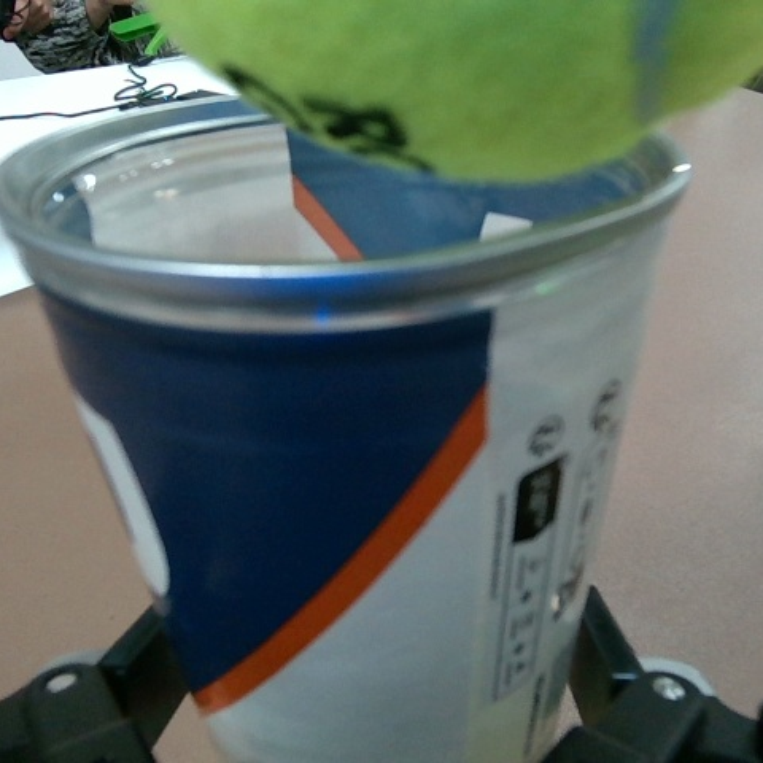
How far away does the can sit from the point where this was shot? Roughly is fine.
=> ~9 cm
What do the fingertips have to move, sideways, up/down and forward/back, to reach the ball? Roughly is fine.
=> right by 1 cm, up by 11 cm, back by 8 cm
